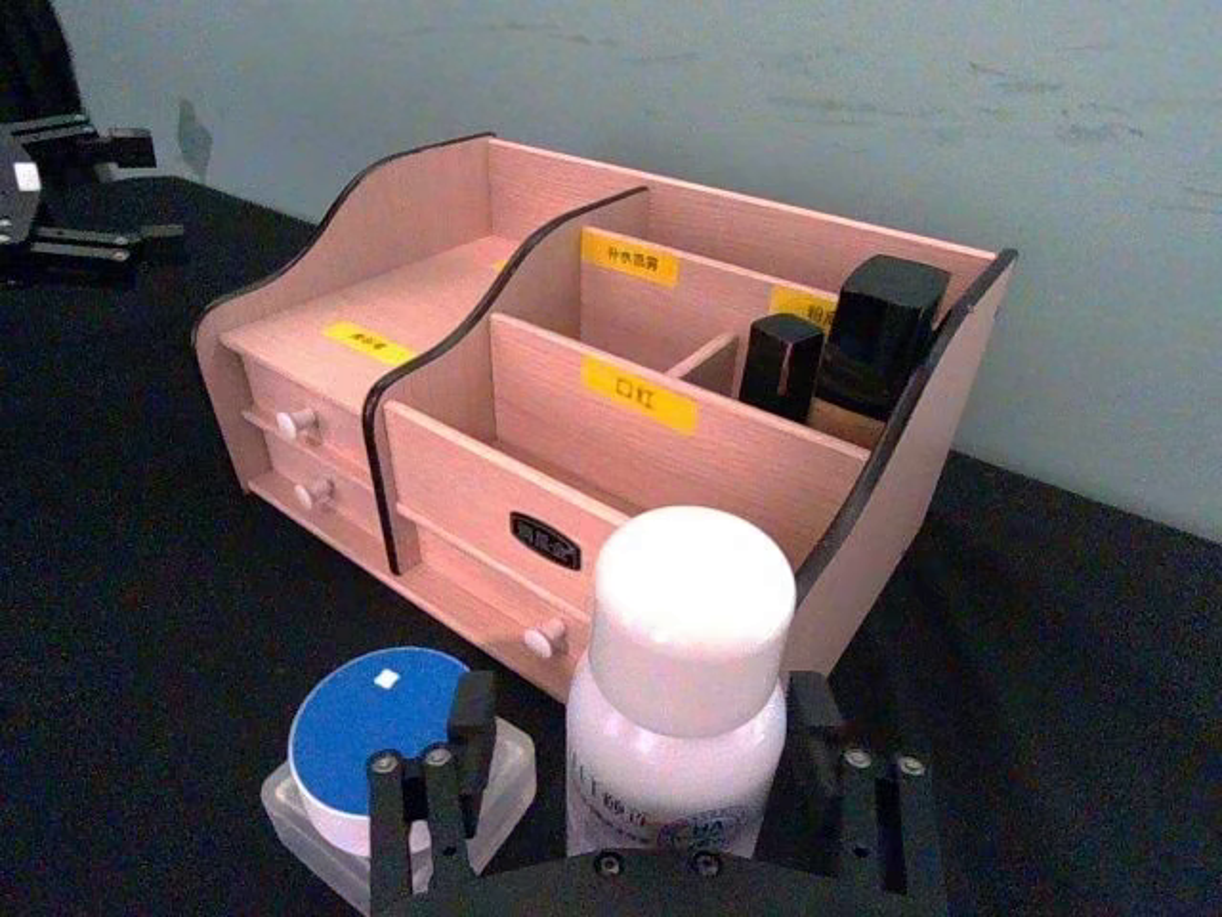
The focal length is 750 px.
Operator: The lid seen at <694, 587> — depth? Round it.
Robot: I'd say 12 centimeters.
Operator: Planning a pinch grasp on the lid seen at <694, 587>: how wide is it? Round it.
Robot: Close to 3 centimeters.
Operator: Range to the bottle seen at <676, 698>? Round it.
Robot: Depth: 13 centimeters.
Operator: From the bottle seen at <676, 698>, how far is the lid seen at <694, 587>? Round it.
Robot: Just about 2 centimeters.
